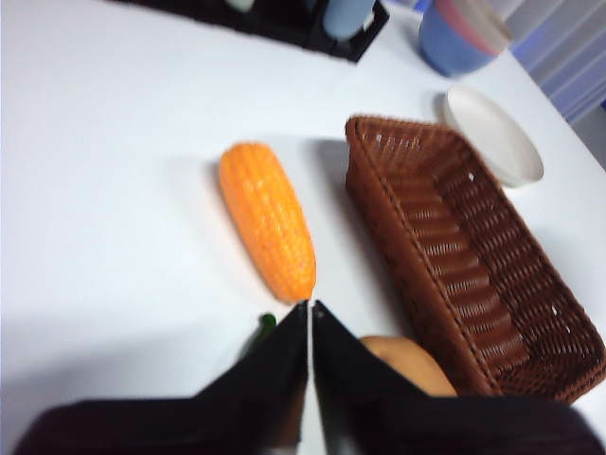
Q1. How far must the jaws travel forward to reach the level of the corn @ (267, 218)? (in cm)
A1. around 18.2 centimetres

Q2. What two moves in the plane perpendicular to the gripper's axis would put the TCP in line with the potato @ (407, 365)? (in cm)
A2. 6.3 centimetres right / 10.8 centimetres down

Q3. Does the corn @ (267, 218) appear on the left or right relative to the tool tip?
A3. left

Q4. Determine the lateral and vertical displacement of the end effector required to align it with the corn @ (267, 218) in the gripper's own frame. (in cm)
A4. 3.1 centimetres left / 3.2 centimetres down

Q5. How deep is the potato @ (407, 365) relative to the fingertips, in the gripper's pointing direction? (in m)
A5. around 0.114 metres

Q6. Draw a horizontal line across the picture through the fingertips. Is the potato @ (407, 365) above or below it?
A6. below

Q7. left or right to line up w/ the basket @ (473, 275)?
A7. right

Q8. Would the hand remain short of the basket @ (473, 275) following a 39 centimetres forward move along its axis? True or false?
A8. false

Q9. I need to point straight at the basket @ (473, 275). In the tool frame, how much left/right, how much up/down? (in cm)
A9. 17.1 centimetres right / 13.2 centimetres down

